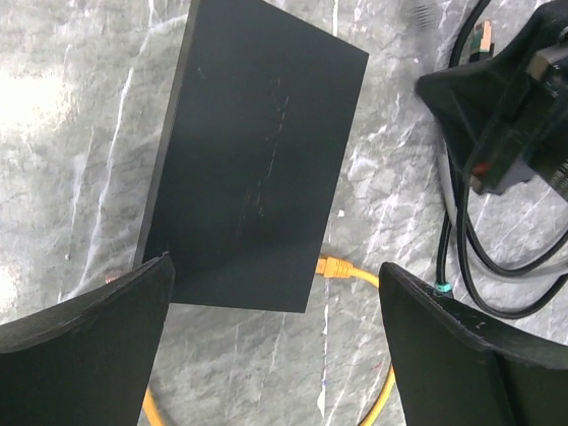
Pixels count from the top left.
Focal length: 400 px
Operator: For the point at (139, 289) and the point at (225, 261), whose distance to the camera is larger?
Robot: point at (225, 261)
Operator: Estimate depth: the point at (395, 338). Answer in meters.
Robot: 0.123
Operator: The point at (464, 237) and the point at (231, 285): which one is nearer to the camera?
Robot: point at (231, 285)
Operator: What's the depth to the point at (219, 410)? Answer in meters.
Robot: 0.252
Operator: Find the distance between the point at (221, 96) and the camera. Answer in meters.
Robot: 0.195
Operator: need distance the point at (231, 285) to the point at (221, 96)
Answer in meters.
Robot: 0.097
